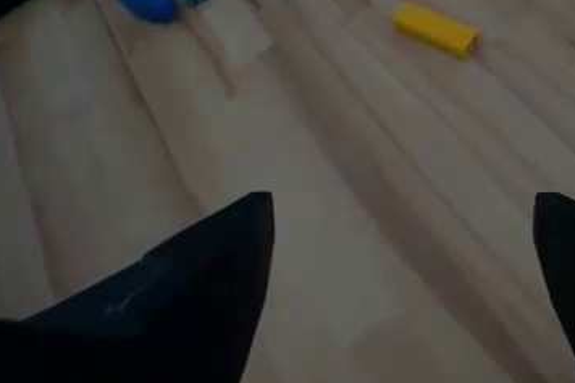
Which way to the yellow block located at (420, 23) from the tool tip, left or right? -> Right.
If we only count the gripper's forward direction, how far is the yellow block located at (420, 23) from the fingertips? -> 14.0 inches.
